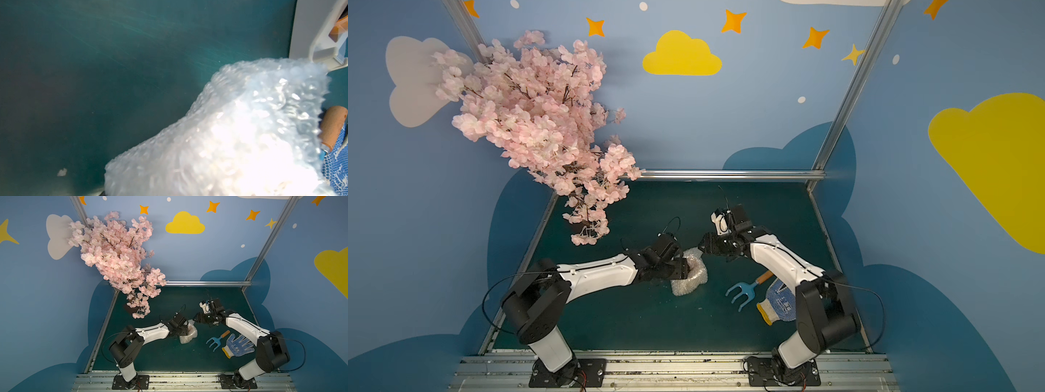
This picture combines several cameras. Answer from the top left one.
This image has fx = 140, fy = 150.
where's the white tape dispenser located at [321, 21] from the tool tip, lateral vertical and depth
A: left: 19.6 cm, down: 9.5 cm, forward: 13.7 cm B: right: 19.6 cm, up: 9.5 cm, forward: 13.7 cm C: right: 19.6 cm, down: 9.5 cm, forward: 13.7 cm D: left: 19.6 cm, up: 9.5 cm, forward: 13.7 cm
B
